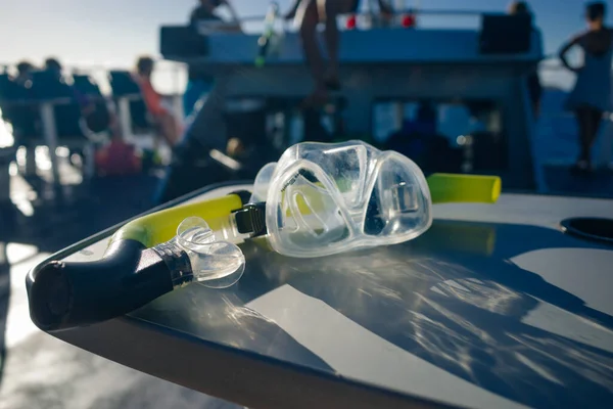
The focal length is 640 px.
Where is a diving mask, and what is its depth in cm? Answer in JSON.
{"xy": [340, 199], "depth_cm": 55.4}
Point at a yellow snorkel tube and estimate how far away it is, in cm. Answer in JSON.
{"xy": [180, 256], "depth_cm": 46.2}
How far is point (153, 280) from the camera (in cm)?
44.0
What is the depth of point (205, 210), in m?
0.56
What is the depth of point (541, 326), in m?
0.43
